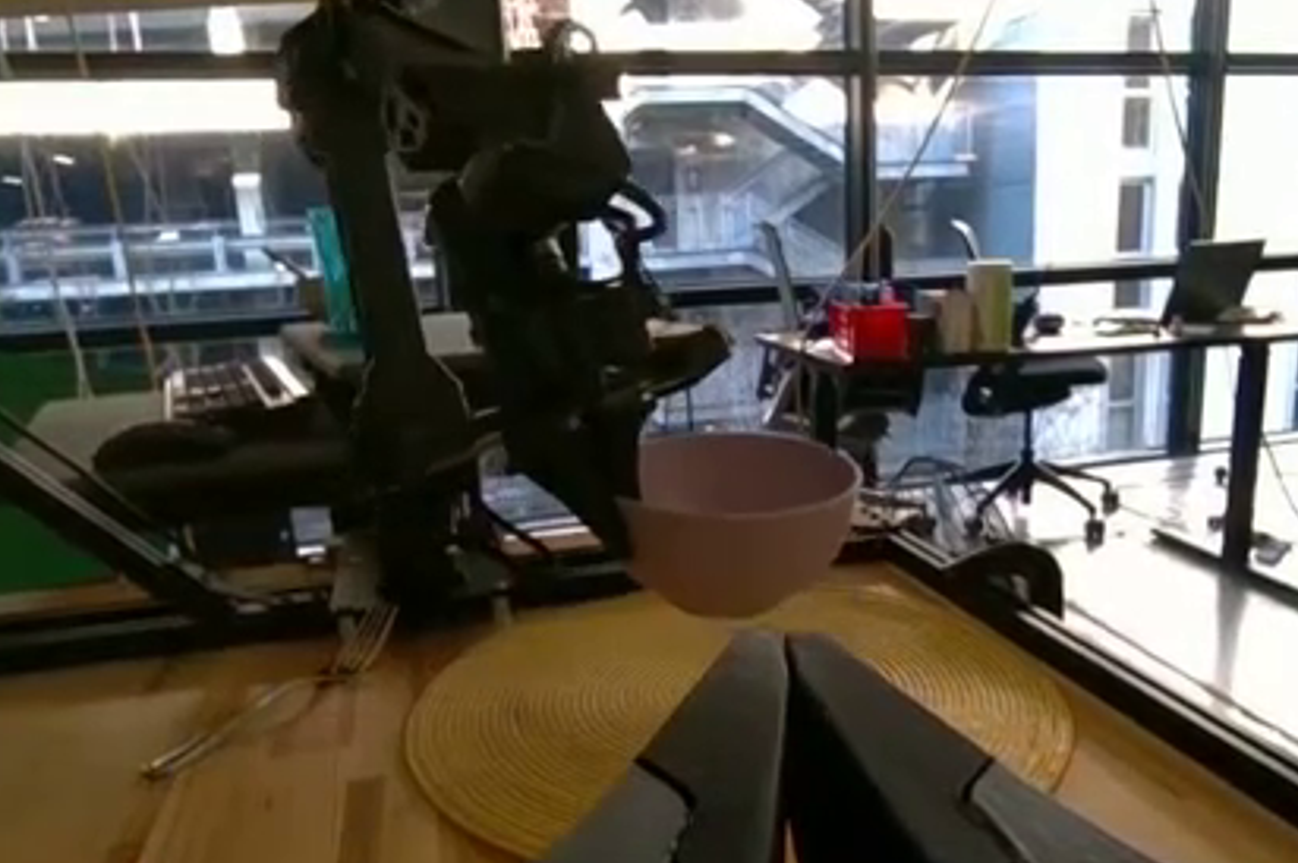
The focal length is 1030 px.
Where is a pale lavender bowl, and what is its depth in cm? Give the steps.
Position in the image: (735, 521)
Opposite edges: (628, 524), (849, 524)
Size in the image = 849 - 628 = 221 px
Physical size ≈ 11.2 cm
Distance from the camera = focal length * physical size / size in the image = 1030 * 11.2 / 221 = 52.2 cm
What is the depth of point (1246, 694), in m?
2.330
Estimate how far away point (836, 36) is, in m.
3.426
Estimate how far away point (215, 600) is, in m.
0.710
